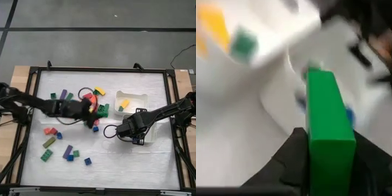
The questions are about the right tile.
Seen from the camera, the long green plastic brick at column 328, row 132 lies at a depth of 0.08 metres.
The picture puts the spot at column 279, row 18 at a depth of 0.38 metres.
The distance separating the long green plastic brick at column 328, row 132 and the spot at column 258, row 68 is roughly 0.18 metres.
The spot at column 279, row 18 and the spot at column 240, row 17 are 0.06 metres apart.
Measured from the camera, the spot at column 240, row 17 is 0.36 metres away.
The distance from the camera to the spot at column 223, row 31 comes out to 0.28 metres.
In this image, the depth of the spot at column 236, row 82 is roughly 0.26 metres.
Seen from the camera, the spot at column 199, row 13 lies at a depth of 0.28 metres.
